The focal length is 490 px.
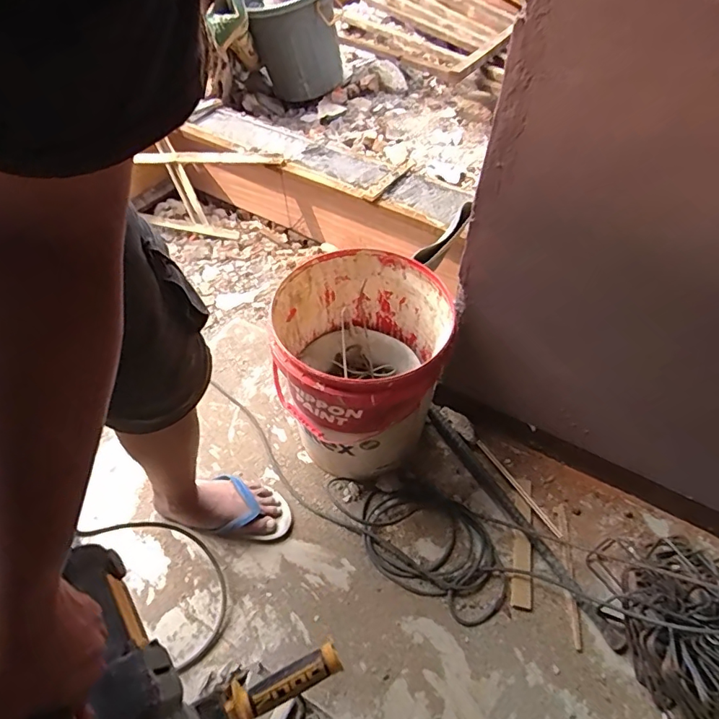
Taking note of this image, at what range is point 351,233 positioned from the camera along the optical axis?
4.840 ft

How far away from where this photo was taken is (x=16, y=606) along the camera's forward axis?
11.18 inches

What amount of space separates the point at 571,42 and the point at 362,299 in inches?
22.80

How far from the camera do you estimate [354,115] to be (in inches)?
73.07

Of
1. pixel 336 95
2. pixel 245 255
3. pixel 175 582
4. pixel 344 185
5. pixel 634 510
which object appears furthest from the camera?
pixel 336 95

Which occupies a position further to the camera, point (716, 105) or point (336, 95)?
point (336, 95)

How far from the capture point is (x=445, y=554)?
931 millimetres

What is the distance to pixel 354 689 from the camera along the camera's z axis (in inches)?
31.07

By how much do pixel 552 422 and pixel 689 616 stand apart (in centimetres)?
38.2

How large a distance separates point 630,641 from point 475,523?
1.017 feet

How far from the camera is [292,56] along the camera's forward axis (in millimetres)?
1841

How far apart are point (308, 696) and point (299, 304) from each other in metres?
0.659

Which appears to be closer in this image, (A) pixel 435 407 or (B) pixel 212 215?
(A) pixel 435 407

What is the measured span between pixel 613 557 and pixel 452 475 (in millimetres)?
329

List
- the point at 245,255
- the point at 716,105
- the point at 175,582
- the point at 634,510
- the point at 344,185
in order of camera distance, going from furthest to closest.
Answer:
1. the point at 245,255
2. the point at 344,185
3. the point at 634,510
4. the point at 175,582
5. the point at 716,105

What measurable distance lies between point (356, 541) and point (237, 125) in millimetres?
1319

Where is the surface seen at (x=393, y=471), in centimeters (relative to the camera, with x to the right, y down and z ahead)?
(6.9, 23.0, 100.6)

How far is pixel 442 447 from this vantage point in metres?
1.075

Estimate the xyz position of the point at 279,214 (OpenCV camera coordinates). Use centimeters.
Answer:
(-26.4, -47.5, 159.8)

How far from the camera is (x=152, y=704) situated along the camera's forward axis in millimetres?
399

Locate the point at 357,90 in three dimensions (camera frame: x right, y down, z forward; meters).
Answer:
(-0.007, -1.089, 1.972)

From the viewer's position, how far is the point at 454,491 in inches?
39.81

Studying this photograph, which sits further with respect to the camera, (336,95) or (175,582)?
(336,95)
